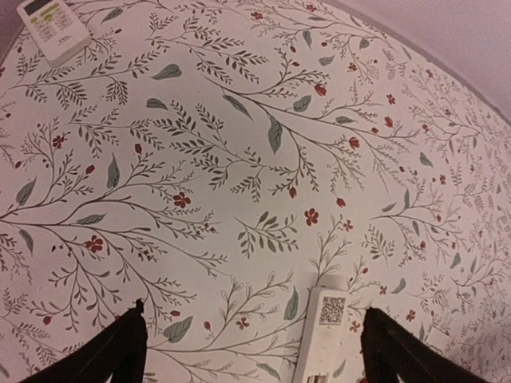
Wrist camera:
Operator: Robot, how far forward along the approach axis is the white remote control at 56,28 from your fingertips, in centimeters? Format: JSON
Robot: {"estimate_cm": 20.7}
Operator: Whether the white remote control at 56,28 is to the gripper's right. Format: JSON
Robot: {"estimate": false}
